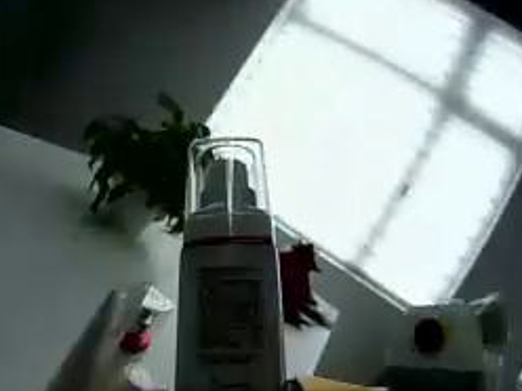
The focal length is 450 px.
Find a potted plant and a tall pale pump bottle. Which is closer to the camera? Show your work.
Potted plant: pixel (144, 160), depth ≈ 108.0 cm
Tall pale pump bottle: pixel (228, 350), depth ≈ 10.7 cm
Comparison: 10.7 < 108.0
Closer: tall pale pump bottle
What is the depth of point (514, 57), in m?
2.163
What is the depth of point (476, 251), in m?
2.090
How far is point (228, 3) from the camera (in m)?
2.771
